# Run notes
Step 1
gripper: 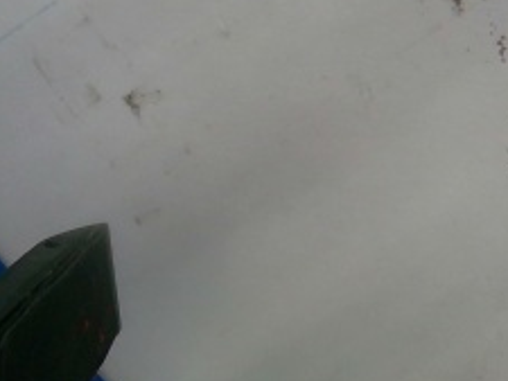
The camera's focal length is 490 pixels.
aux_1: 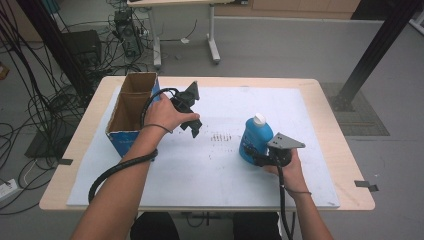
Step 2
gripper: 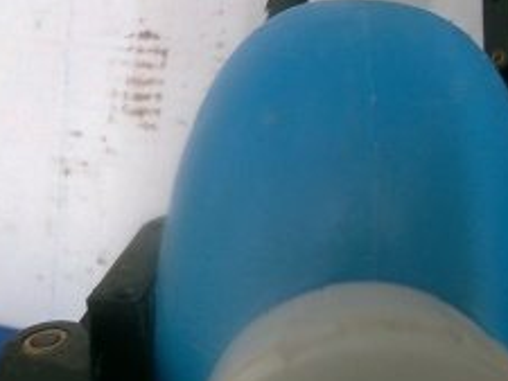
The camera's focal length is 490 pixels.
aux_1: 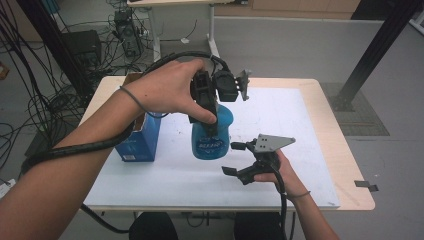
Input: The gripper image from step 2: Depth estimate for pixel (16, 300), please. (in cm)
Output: 44.0
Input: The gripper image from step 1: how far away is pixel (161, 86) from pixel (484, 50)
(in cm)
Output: 12.4
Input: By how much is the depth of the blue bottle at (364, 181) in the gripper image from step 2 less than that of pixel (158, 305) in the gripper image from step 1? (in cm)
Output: 13.5
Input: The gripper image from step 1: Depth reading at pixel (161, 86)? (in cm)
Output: 18.7
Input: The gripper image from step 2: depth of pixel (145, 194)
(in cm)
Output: 40.9
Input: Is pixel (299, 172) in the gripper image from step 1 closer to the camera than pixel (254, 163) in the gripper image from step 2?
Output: No.
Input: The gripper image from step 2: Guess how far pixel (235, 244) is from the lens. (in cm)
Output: 6.9
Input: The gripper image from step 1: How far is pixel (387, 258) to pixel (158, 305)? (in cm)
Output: 9.7
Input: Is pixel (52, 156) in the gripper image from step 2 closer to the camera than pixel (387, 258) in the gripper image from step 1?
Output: No.
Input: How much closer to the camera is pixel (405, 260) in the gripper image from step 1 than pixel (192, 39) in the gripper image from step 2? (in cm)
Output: 18.5
